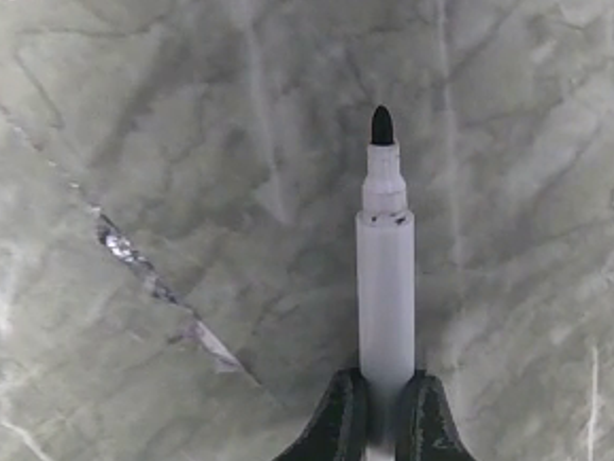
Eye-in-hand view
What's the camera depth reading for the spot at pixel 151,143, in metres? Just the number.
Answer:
0.124
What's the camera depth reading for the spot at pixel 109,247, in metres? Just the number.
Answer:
0.129
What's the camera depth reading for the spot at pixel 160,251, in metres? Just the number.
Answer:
0.132
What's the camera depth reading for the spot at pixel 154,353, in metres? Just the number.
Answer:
0.139
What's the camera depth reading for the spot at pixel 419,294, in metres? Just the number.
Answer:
0.146
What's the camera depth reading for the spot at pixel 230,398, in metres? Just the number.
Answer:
0.147
